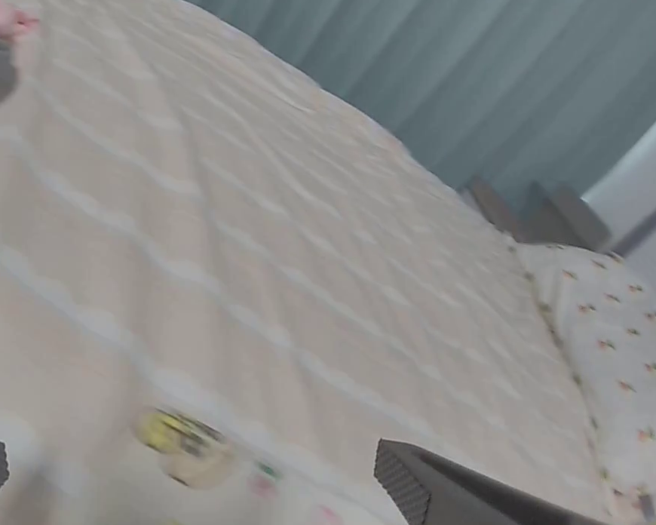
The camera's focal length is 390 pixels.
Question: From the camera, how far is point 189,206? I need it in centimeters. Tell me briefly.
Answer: It's 29.2 cm away.

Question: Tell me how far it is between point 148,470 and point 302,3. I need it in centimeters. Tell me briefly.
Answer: Best guess: 125.4 cm.

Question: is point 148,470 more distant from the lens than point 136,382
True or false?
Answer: false

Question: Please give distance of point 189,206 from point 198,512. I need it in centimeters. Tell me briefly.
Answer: Just about 22.0 cm.

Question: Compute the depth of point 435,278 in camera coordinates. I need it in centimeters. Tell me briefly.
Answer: Looks like 55.3 cm.

